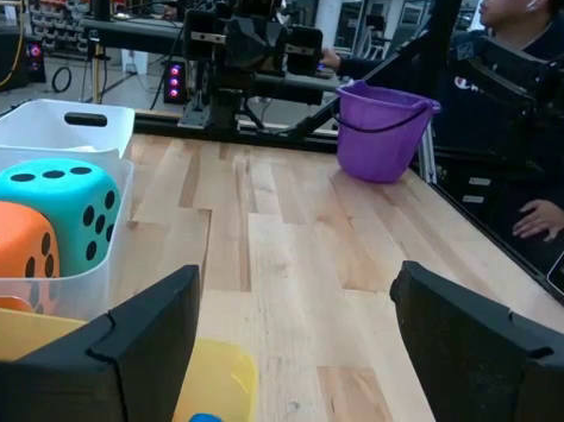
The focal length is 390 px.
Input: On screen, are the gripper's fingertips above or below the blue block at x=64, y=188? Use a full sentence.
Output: The gripper's fingertips appear below the blue block at x=64, y=188 in the shot.
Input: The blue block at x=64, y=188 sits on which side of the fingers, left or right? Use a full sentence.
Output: To reach the blue block at x=64, y=188, the hand has to go left.
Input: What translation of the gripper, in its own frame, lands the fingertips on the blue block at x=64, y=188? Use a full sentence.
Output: It's 6.4 inches to the left, 1.1 inches down and 7.2 inches forward in the gripper's frame.
